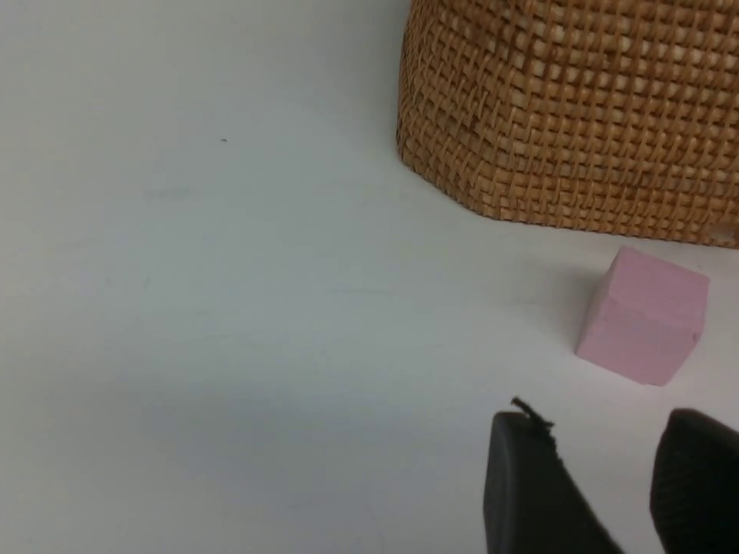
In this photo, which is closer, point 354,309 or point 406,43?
point 354,309

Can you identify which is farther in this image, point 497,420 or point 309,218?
point 309,218

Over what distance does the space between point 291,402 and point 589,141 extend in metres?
0.17

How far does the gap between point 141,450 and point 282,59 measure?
26.3 cm

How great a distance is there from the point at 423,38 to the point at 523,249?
104mm

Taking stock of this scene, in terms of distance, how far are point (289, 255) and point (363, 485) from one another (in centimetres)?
10.7

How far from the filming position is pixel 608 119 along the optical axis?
293 millimetres

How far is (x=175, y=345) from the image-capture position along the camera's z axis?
0.804 ft

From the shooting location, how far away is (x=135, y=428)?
219 millimetres

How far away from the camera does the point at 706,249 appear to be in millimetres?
343

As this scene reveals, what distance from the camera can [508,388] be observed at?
0.26 m

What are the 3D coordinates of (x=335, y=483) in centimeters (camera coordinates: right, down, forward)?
(-1.1, 6.5, 21.9)

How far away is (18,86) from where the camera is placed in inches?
13.36

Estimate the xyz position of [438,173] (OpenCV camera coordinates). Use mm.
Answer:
(32, -49, 331)

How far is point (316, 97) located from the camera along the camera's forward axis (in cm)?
38.0

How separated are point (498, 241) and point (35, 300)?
195 mm

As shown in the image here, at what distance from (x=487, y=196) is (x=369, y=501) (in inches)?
6.23

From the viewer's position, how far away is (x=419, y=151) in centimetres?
33.4

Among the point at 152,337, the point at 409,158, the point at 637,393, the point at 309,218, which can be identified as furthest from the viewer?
the point at 409,158

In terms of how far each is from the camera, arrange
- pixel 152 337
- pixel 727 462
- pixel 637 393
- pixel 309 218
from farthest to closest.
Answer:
pixel 309 218 → pixel 637 393 → pixel 152 337 → pixel 727 462

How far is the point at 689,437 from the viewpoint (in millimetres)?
109

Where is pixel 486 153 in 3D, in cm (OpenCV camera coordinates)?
(5.1, -5.4, 30.6)
